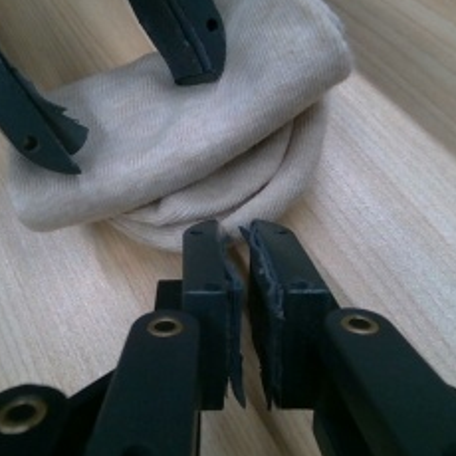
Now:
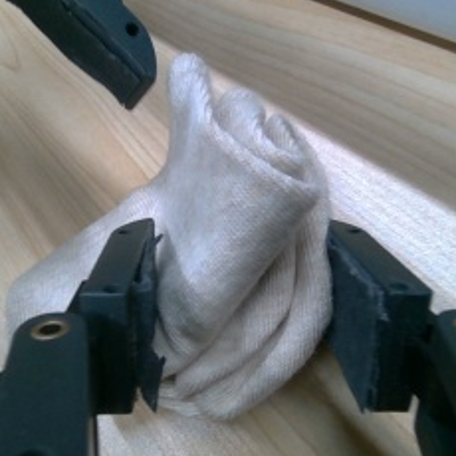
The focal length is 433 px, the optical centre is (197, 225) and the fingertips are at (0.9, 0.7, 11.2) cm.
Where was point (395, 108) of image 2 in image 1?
[394, 33]
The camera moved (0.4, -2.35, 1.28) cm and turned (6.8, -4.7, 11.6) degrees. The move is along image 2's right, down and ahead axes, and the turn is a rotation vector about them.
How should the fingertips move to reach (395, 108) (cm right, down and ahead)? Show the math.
Match in image 1: (394, 33)
Lens distortion: small
Corrected for the turn = (394, 33) rotated by (-6.8, 4.7, -11.6) degrees = (389, 48)
Parallax in y = 48 - 108 = -60 px
Pixels from centre = 48 - 225 = -177 px
Depth = (focal length * move down - pixels from centre * move ahead) / parallax = (433 * (-2.35) - (-177) * 1.28) / (-60) = (-1017.55 - (-226.56)) / (-60) = -790.99 / (-60) = 13.2 cm
Right of the camera = (x - centre x) * depth / focal length = (395 - 197) * 13.2 / 433 = 6.0 cm
Down from the camera = (y - centre y) * depth / focal length = (108 - 225) * 13.2 / 433 = -3.6 cm
From the fingertips = (right, down, depth) - fingertips = (6.0, -3.6, 13.2) - (0.9, 0.7, 11.2) = (5.1, -4.3, 2.0) cm
Would the fingertips close on that exact spot? no
